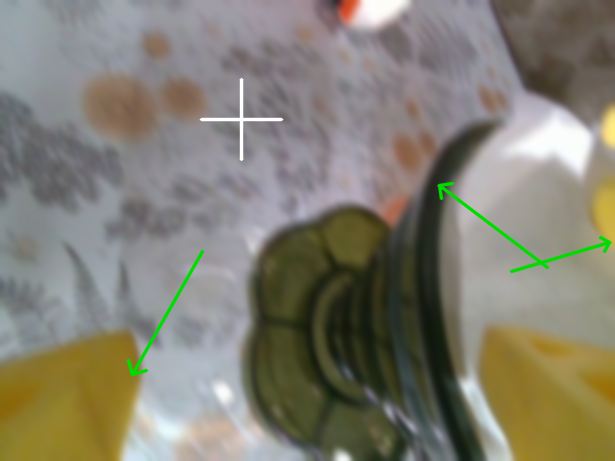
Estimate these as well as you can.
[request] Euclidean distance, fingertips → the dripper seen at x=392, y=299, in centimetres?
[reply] roughly 2.1 cm
